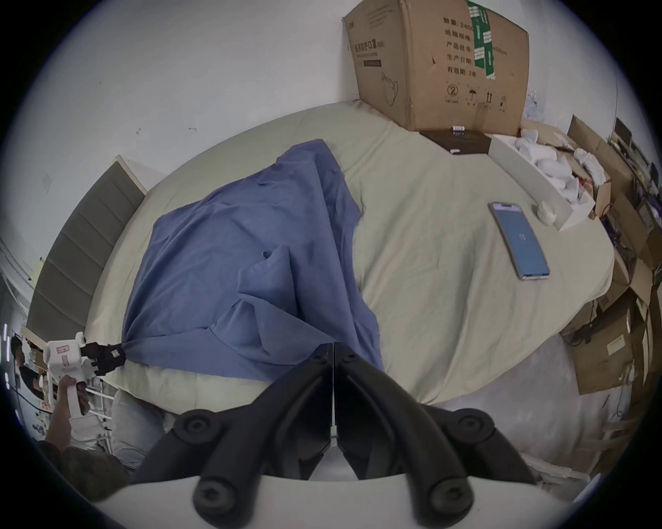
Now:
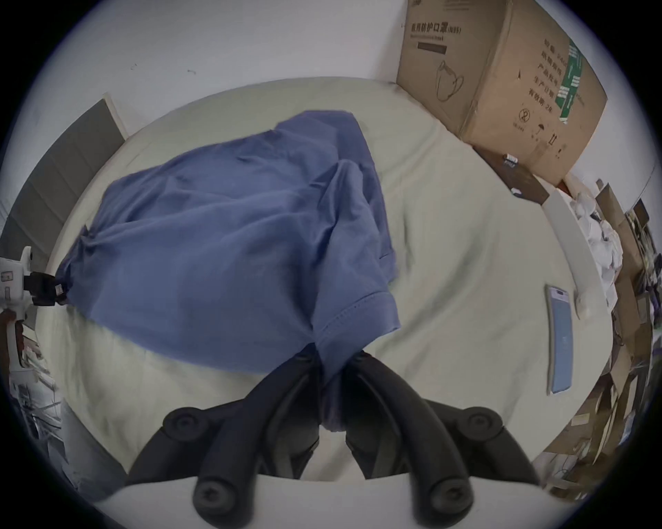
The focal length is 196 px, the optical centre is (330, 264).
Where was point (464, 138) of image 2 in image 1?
[411, 128]
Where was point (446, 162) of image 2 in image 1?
[392, 151]
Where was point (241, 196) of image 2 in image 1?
[267, 203]
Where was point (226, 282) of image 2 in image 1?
[268, 241]
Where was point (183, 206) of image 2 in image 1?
[232, 216]
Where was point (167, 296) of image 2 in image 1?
[232, 259]
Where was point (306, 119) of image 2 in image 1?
[294, 151]
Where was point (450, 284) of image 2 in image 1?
[392, 215]
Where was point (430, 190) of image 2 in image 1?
[378, 171]
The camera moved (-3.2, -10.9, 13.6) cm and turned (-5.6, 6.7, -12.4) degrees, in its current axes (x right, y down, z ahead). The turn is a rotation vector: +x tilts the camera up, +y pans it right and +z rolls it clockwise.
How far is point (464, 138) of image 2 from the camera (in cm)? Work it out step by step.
Same point in image 1: (411, 128)
Lens distortion: too large to triangulate
Estimated depth ≈ 32.2 cm
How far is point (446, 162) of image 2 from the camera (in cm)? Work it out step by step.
Same point in image 1: (392, 151)
Lens distortion: too large to triangulate
Estimated depth ≈ 26.1 cm
